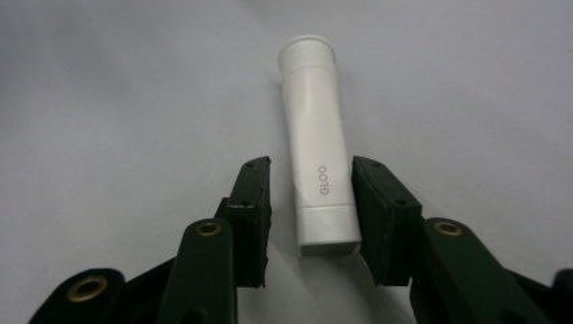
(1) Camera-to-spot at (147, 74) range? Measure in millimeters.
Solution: Close to 158 mm.
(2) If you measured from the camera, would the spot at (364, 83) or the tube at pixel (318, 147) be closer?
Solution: Should be the tube at pixel (318, 147).
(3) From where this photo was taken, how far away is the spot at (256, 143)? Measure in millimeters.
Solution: It's 130 mm away.
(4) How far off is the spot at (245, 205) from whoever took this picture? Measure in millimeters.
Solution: Looks like 70 mm.
